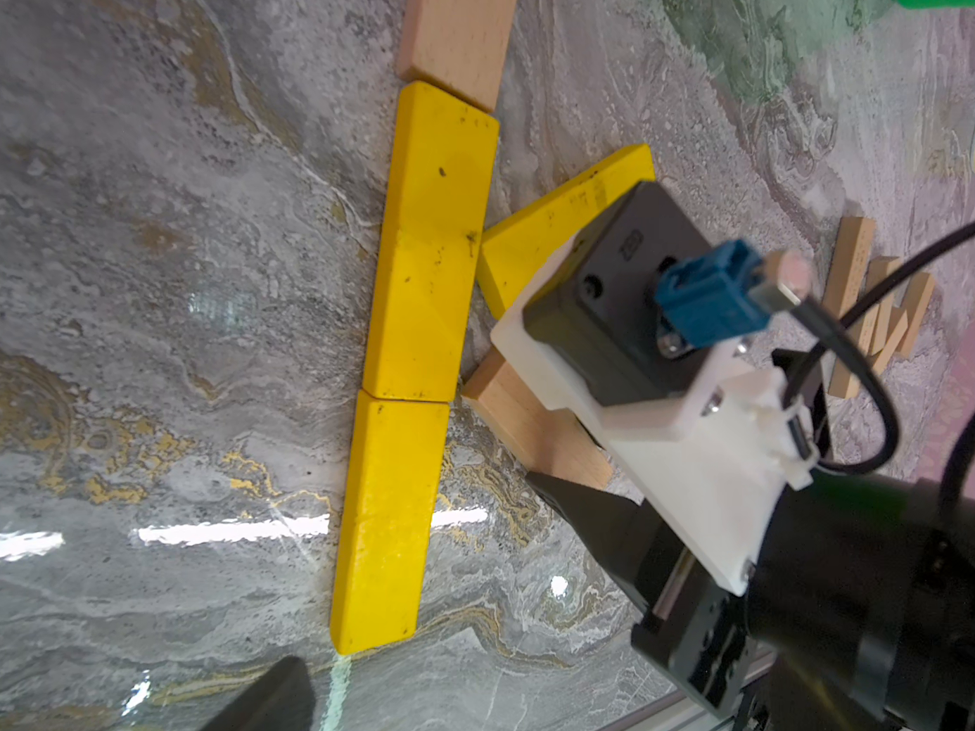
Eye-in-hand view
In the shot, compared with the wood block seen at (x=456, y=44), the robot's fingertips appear lower.
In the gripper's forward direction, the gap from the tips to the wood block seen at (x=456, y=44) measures 11 cm.
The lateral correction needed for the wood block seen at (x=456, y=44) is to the left.
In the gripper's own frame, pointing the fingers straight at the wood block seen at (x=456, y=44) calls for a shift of 3 cm to the left and 11 cm up.
